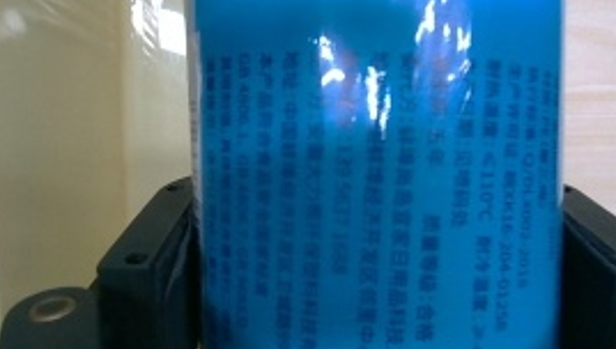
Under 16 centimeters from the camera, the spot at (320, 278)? yes
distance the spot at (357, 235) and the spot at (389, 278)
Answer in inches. Best guess: 0.3 inches.
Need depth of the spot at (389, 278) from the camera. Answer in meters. Depth: 0.064 meters.
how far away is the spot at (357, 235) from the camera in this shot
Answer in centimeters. It's roughly 6.4 centimeters from the lens.
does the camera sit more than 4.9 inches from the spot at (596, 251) no
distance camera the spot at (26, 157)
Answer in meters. I'd say 0.176 meters.
